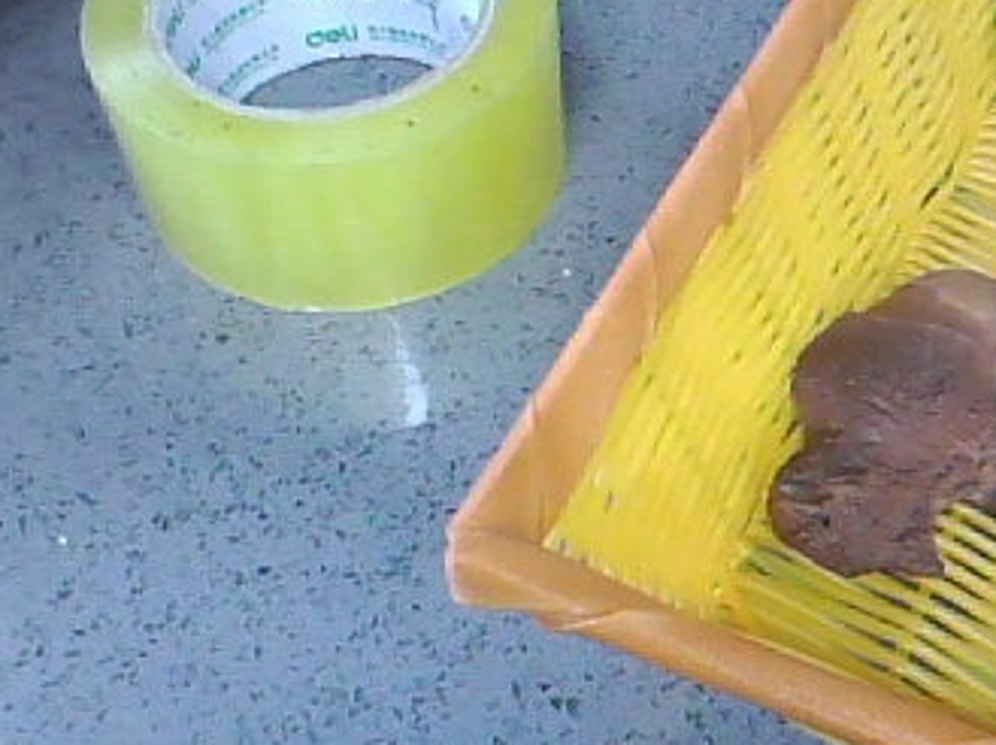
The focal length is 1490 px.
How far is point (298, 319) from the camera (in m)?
0.35
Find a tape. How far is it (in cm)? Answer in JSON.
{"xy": [379, 201], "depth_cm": 33.3}
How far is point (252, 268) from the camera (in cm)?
34.9
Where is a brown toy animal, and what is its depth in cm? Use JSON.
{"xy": [930, 407], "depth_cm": 29.1}
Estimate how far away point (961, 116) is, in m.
0.36
